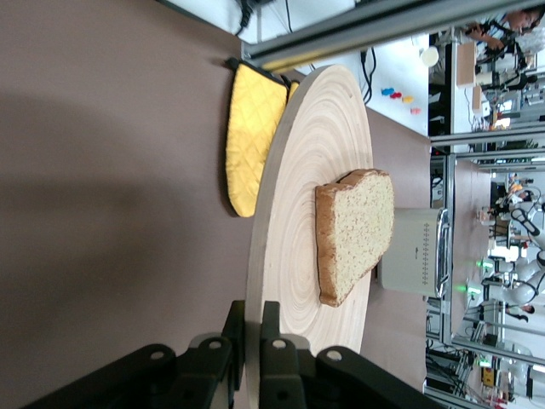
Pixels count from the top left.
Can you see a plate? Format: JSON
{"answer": true}
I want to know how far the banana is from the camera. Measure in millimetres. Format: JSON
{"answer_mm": null}
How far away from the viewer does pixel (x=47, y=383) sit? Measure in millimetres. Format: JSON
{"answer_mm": 315}
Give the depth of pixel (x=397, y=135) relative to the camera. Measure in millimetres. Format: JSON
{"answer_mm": 1139}
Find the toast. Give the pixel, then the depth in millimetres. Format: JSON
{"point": [358, 229], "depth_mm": 302}
